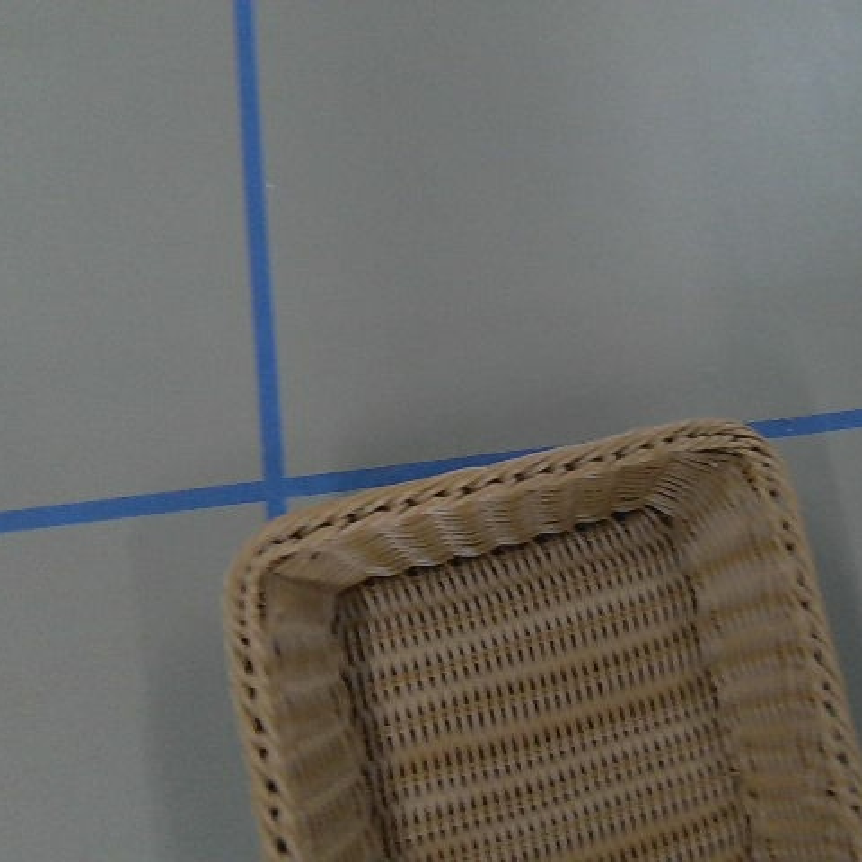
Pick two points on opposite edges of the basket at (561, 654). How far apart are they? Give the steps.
Real size ≈ 24.4 cm
Edges: (242, 743), (826, 632)
Size in the image = √((826 − 242)² + (743 − 632)²) = 594 px
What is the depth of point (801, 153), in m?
0.51
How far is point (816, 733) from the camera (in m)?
0.36
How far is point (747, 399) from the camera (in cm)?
47.4
